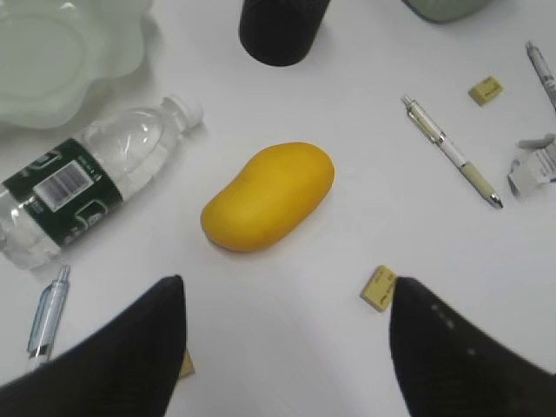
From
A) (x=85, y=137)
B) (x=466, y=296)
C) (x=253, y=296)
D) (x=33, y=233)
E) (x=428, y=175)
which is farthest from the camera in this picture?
(x=428, y=175)

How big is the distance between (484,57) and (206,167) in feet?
1.12

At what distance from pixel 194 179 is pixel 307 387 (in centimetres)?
18.7

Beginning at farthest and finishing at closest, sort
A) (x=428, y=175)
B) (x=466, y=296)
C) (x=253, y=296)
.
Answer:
1. (x=428, y=175)
2. (x=466, y=296)
3. (x=253, y=296)

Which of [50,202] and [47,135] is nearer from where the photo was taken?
[50,202]

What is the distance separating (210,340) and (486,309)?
235 mm

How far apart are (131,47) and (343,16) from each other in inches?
9.32

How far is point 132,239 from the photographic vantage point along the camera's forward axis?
334mm

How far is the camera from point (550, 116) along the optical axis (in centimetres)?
47.2

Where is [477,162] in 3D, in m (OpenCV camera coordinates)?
(0.199, -0.031, 0.428)

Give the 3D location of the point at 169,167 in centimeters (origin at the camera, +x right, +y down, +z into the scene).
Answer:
(-9.2, -2.2, 36.3)

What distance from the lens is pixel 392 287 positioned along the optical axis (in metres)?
0.35

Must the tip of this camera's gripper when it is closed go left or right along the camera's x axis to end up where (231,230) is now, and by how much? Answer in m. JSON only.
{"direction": "left", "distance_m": 0.036}

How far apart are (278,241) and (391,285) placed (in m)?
0.10

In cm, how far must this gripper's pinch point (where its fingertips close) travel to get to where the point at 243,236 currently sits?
19.2

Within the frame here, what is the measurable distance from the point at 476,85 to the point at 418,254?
0.700 ft

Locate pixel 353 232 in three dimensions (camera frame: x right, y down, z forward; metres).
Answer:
(0.066, 0.034, 0.374)

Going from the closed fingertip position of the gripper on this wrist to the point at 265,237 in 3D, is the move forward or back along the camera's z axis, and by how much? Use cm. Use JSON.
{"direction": "forward", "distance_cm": 19.6}

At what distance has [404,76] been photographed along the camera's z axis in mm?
452

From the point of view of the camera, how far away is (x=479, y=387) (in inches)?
2.79

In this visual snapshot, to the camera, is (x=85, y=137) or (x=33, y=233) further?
(x=85, y=137)

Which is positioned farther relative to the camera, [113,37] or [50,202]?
[113,37]

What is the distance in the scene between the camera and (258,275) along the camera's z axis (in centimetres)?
34.3

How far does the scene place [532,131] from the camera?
45.9cm

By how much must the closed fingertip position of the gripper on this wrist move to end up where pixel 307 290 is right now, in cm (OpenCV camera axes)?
(2.2, 4.7, 22.6)

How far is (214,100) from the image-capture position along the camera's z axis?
1.296 feet

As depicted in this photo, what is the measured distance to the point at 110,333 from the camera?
3.43 inches
